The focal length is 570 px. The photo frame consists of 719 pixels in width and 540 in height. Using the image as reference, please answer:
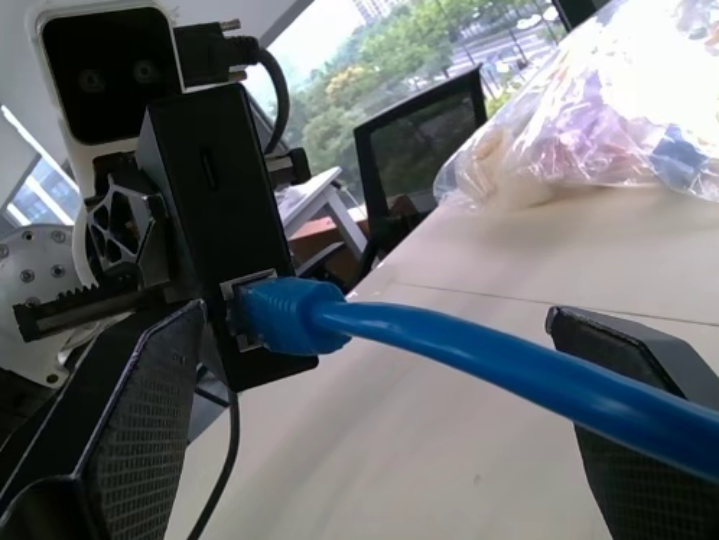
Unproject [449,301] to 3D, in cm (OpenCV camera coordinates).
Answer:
(7.8, 2.8, 50.3)

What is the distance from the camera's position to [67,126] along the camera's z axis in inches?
7.00

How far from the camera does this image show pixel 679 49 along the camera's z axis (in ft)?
1.419

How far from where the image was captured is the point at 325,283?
0.301 feet

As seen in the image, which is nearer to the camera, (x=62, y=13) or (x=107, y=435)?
(x=107, y=435)

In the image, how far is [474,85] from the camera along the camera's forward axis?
3.659ft

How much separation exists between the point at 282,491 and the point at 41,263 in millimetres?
256

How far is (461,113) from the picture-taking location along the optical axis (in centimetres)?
115.1

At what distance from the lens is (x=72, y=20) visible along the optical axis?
0.168 meters

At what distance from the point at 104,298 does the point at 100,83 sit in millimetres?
68

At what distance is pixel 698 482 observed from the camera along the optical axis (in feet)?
0.207

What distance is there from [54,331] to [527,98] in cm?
50.7

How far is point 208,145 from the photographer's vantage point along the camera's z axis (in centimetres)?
13.0

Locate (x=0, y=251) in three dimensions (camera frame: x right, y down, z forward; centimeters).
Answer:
(-14.4, -0.7, 22.1)

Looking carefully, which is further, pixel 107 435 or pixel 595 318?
pixel 595 318

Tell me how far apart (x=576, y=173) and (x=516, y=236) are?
73mm

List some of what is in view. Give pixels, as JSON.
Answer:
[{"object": "blue Ethernet cable", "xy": [478, 361]}]

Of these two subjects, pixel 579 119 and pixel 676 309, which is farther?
pixel 579 119
